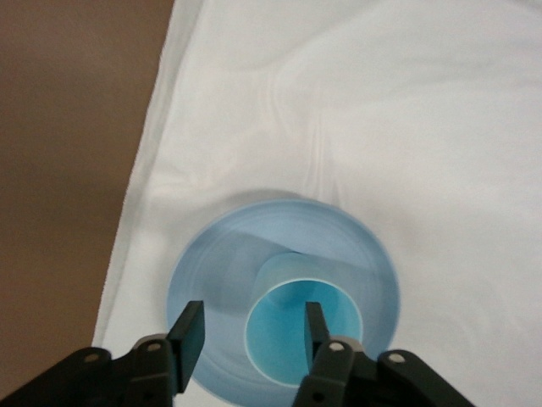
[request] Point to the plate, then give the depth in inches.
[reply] 220,264, 10.5 inches
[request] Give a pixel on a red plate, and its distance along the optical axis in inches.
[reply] Red plate not visible
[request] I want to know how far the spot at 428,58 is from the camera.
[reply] 9.9 inches
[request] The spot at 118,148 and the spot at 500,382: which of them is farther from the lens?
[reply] The spot at 500,382
